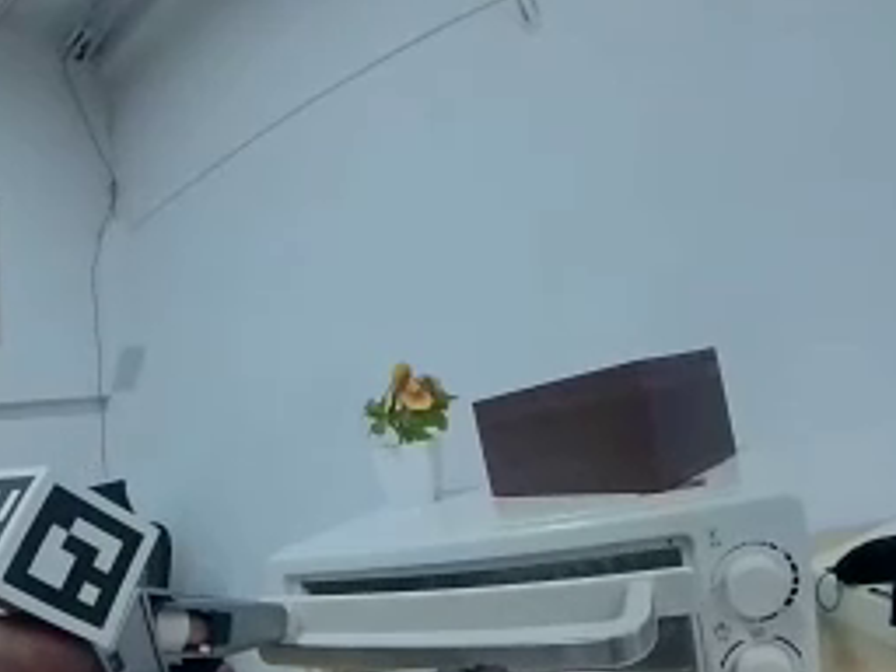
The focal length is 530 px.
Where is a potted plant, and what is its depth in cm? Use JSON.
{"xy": [404, 418], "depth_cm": 56.5}
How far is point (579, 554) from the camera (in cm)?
34.8
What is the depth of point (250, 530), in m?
1.580
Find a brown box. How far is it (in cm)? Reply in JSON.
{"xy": [624, 432], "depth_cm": 38.5}
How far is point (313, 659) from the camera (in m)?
0.327
